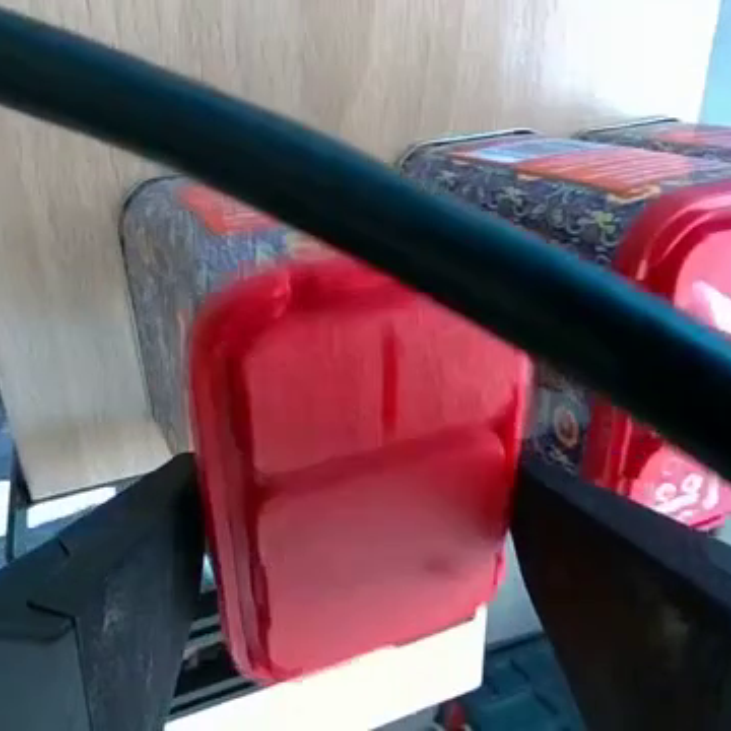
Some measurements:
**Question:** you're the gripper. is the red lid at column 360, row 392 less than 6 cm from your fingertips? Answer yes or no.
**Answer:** yes

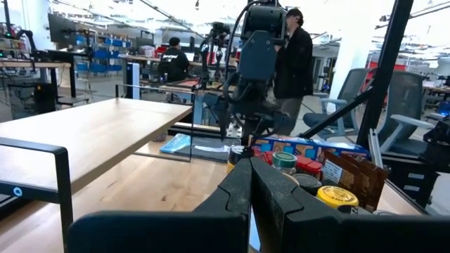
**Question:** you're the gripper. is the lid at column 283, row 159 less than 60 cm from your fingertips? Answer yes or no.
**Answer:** yes

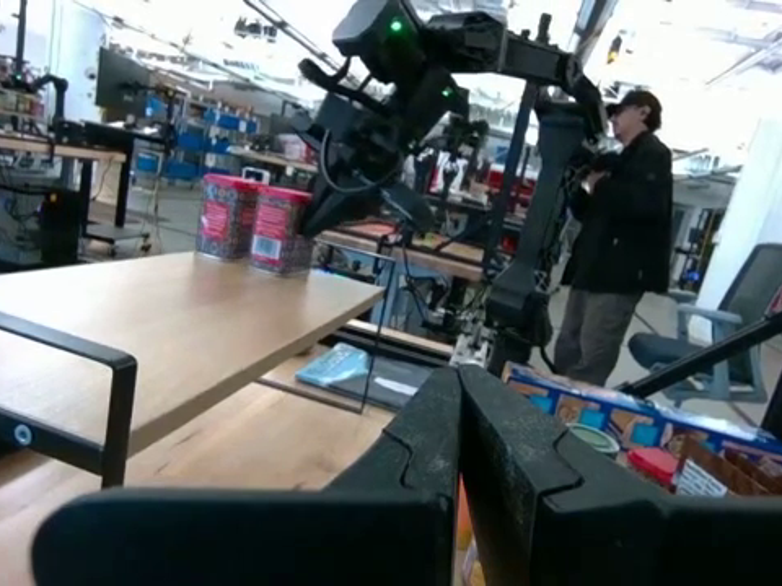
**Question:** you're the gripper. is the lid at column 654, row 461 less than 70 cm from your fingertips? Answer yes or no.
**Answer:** yes

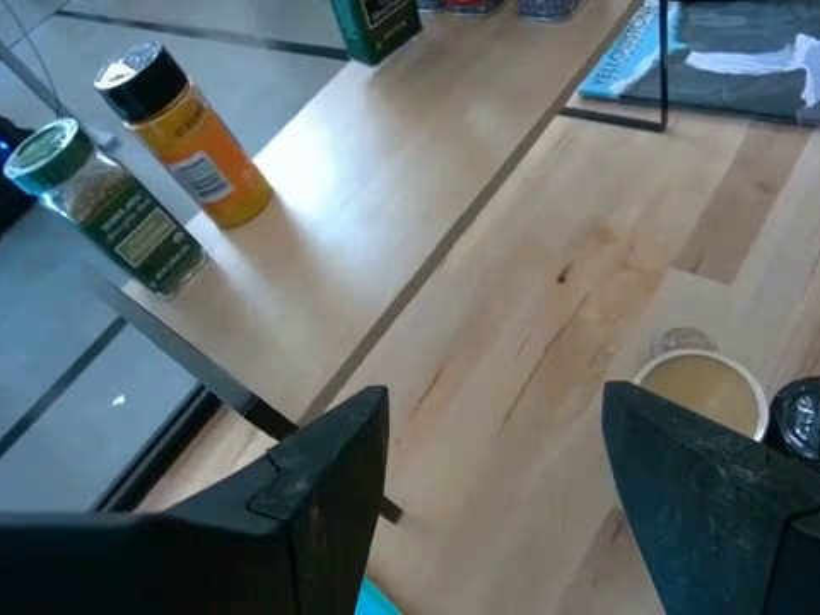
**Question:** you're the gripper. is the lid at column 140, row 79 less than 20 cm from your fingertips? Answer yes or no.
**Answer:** no

